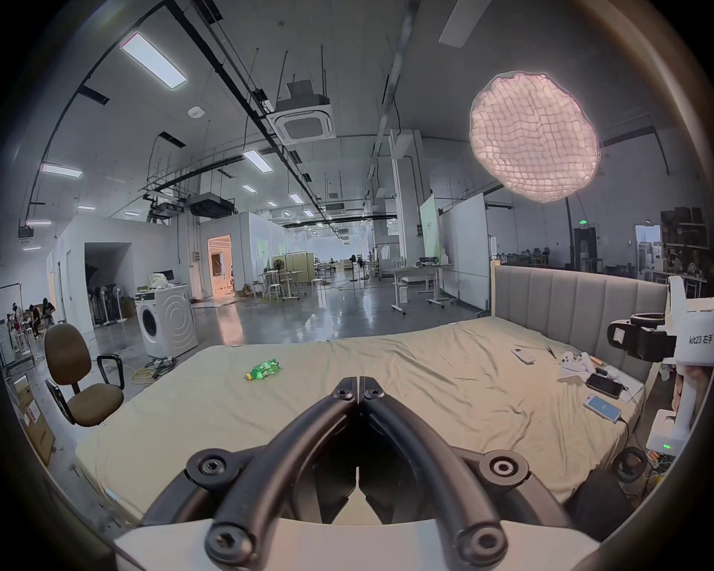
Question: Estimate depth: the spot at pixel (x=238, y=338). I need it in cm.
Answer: That's 281.7 cm.

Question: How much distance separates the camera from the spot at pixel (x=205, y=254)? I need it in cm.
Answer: The depth is 627.4 cm.

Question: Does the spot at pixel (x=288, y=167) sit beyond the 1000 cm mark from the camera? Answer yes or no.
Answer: No.

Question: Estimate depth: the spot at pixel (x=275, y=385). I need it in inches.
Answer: 29.3 in from the camera.

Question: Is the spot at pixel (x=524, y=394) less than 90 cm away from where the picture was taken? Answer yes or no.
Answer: Yes.

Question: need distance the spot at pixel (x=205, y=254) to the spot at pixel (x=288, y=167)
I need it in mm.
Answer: Close to 4364 mm.

